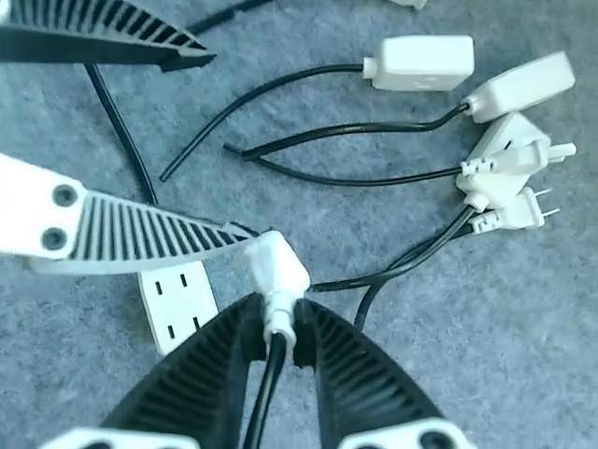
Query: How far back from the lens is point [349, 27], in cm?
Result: approximately 23.7 centimeters
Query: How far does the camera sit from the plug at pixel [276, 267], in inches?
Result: approximately 5.0 inches
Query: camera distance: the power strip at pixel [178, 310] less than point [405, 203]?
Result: yes
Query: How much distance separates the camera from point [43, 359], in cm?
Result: approximately 20.6 centimeters
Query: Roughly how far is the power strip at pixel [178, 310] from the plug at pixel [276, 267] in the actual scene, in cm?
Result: approximately 9.1 centimeters
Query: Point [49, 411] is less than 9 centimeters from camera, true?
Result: no
